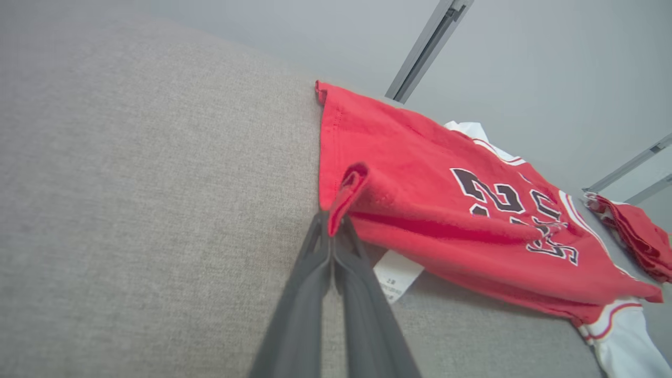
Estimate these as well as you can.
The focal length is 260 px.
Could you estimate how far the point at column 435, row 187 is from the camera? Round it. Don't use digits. nine inches
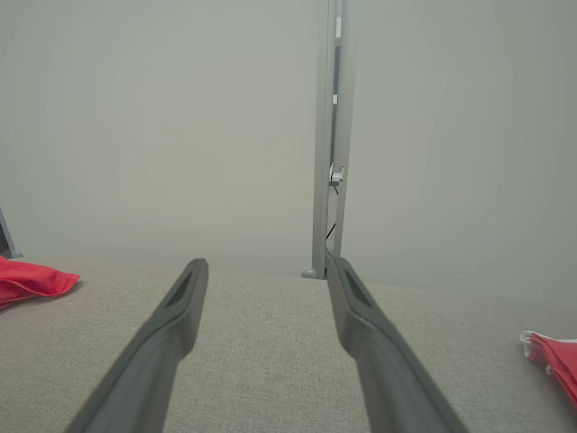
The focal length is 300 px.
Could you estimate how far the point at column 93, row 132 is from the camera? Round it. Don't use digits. twenty-eight inches
